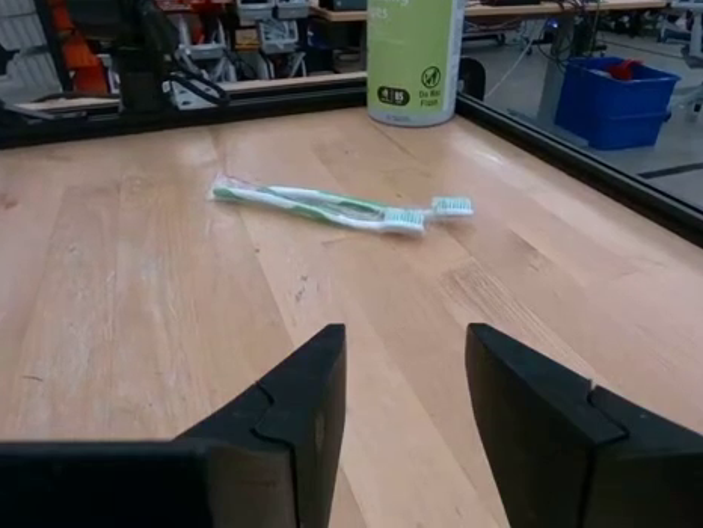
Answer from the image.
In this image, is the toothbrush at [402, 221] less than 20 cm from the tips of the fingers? no
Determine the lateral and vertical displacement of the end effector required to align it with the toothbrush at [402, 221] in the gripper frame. 2.2 cm to the right, 4.8 cm down
